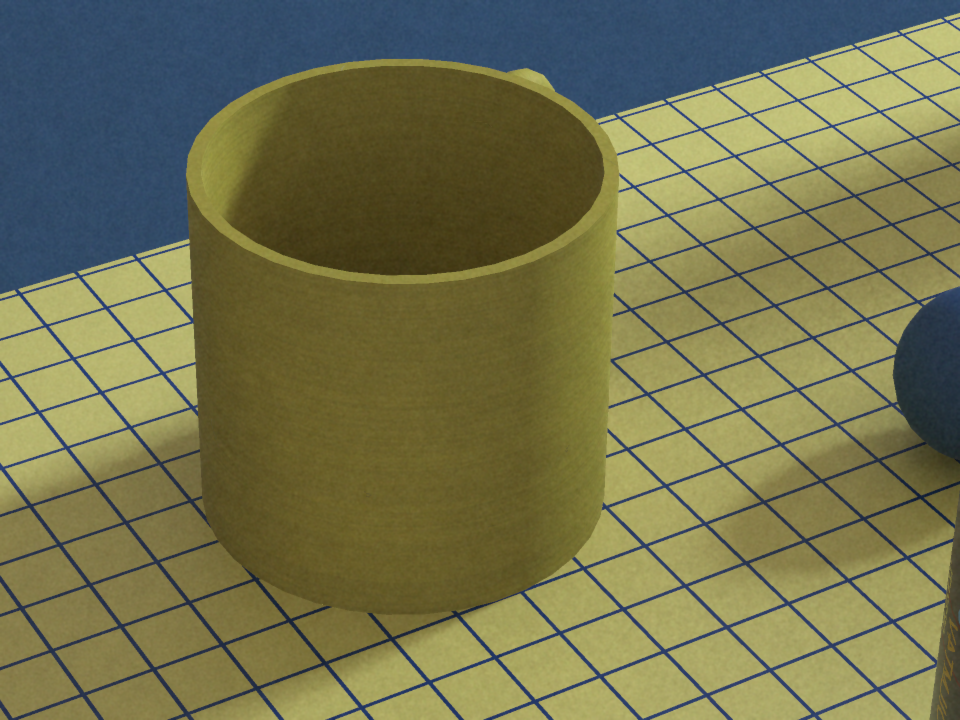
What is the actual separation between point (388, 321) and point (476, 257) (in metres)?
0.092

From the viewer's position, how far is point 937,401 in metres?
0.646

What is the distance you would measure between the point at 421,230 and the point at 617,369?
0.200 ft

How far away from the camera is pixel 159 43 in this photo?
1.124 m

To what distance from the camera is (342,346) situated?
58.4 cm

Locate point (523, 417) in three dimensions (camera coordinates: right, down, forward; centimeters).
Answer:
(0.9, 1.2, 60.1)

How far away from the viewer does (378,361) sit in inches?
23.00

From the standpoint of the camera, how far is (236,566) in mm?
633

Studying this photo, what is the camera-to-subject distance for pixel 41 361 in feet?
2.277

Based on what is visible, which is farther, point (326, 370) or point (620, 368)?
point (620, 368)

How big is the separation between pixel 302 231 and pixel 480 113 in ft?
0.158

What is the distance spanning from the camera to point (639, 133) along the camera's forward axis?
2.567ft

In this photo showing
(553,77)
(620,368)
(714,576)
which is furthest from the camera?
(553,77)

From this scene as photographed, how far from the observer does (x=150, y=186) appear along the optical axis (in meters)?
1.155

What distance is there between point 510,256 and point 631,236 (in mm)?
85

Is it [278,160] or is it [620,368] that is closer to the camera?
[278,160]

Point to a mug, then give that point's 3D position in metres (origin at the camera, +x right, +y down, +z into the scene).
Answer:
(403, 378), at (-0.015, 0.004, 0.587)

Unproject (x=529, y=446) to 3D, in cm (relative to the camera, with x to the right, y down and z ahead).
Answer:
(1.0, 1.8, 60.7)
